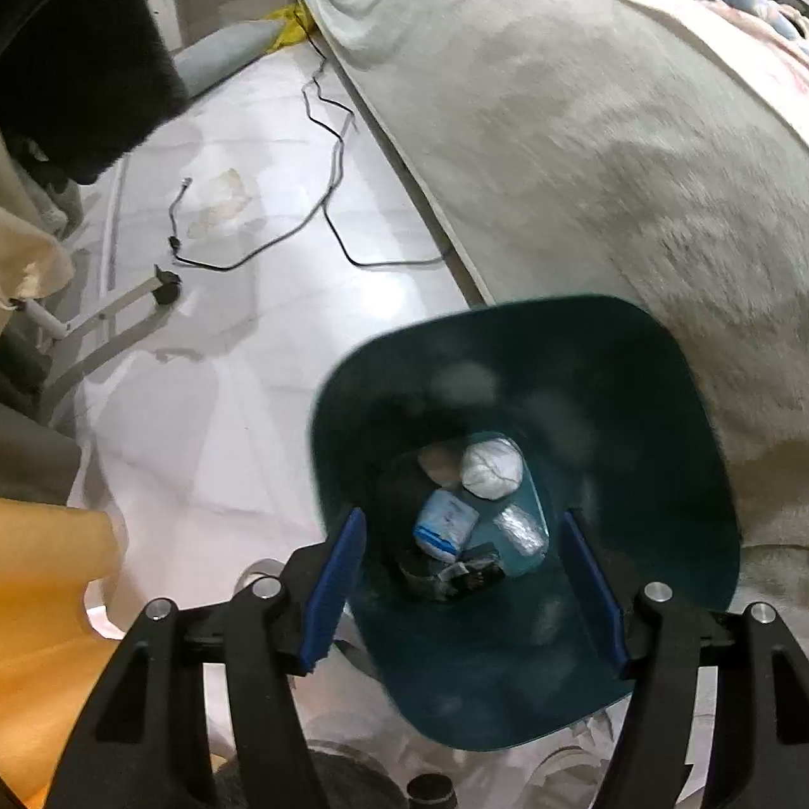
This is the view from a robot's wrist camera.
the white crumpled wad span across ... 7 centimeters.
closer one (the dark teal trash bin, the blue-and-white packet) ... The dark teal trash bin.
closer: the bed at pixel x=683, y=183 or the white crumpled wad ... The bed.
